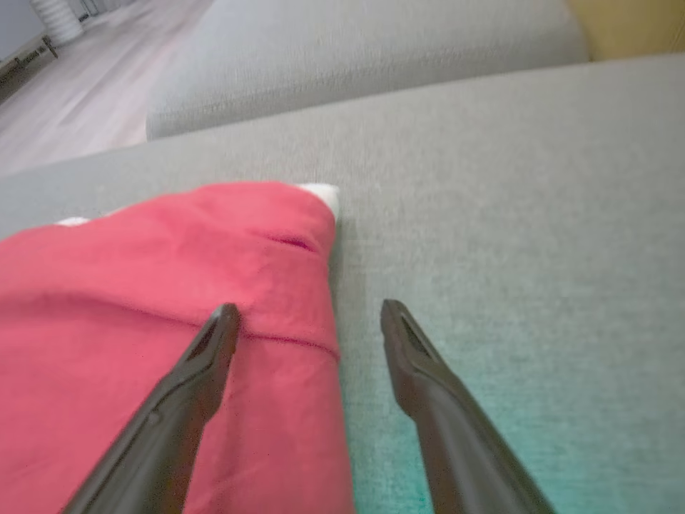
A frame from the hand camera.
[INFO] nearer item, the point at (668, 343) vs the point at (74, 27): the point at (668, 343)
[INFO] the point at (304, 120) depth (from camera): 272 mm
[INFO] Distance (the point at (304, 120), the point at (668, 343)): 242 mm
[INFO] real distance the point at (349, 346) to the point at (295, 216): 53 mm
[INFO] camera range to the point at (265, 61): 444 mm
